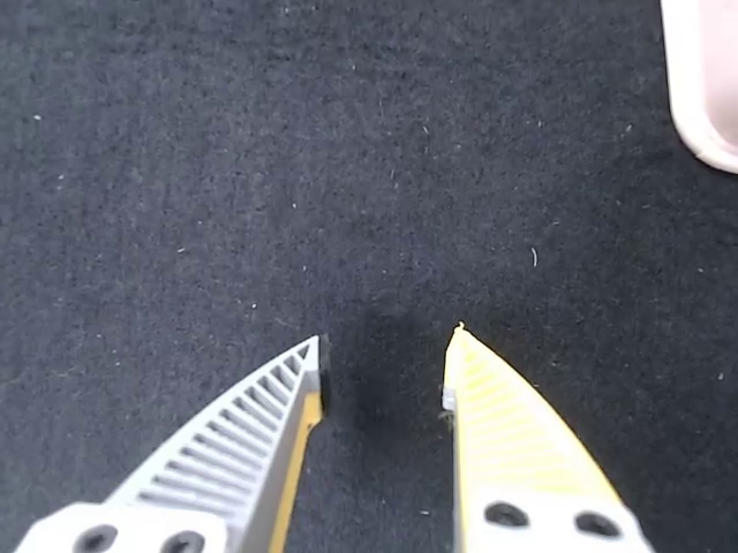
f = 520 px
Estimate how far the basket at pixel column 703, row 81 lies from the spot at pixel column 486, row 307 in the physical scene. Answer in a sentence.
The spot at pixel column 486, row 307 and the basket at pixel column 703, row 81 are 8.5cm apart.
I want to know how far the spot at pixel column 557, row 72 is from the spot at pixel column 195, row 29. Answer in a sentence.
The distance of the spot at pixel column 557, row 72 from the spot at pixel column 195, row 29 is about 10.7cm.
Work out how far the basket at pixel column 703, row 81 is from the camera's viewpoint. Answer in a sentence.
The camera's distance to the basket at pixel column 703, row 81 comes out to 14.2cm.
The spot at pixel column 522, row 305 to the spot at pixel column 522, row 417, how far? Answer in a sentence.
The distance of the spot at pixel column 522, row 305 from the spot at pixel column 522, row 417 is about 5.4cm.
